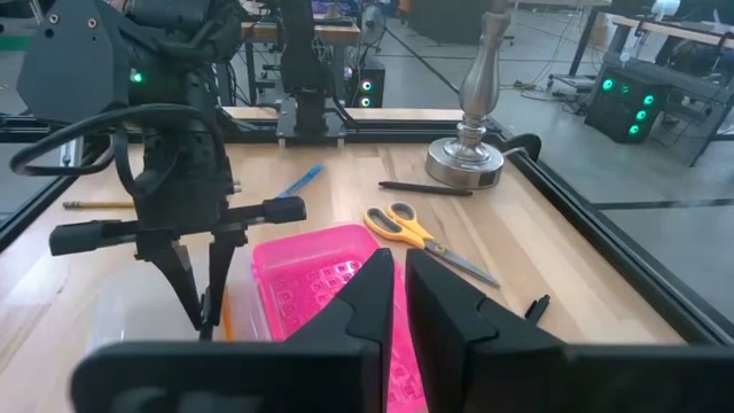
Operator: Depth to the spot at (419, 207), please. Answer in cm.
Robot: about 54.1cm
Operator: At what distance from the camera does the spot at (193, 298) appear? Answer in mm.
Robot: about 299mm
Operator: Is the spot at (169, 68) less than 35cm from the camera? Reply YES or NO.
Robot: YES
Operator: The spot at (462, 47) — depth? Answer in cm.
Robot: about 504.1cm
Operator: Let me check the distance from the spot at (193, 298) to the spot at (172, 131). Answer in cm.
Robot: about 13.4cm
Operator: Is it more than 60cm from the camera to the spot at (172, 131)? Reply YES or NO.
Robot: NO
